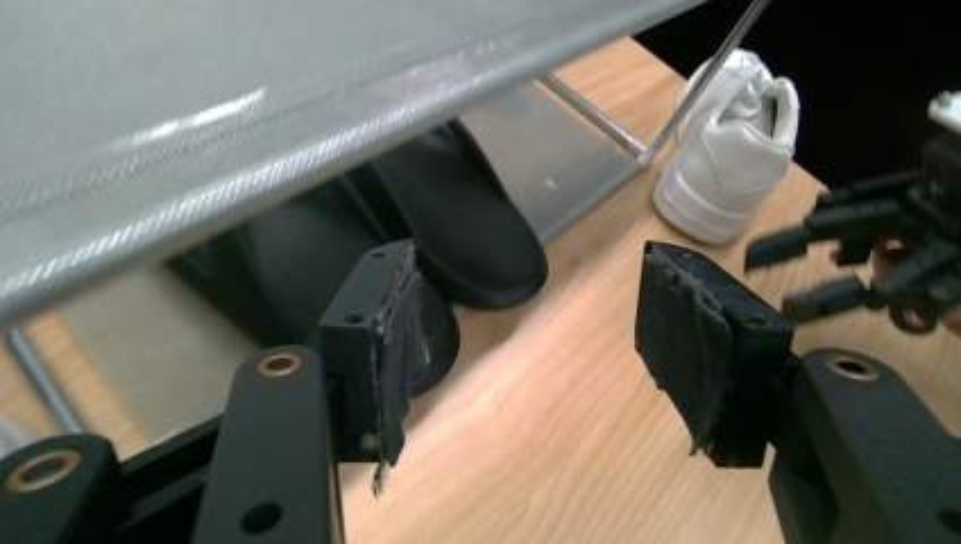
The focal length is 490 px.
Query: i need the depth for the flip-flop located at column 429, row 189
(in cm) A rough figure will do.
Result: 34 centimetres
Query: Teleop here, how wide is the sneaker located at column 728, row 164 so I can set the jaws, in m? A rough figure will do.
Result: 0.09 metres
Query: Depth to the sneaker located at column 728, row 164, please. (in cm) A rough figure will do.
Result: 37 centimetres
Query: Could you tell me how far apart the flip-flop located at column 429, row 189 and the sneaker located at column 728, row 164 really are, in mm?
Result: 228 millimetres
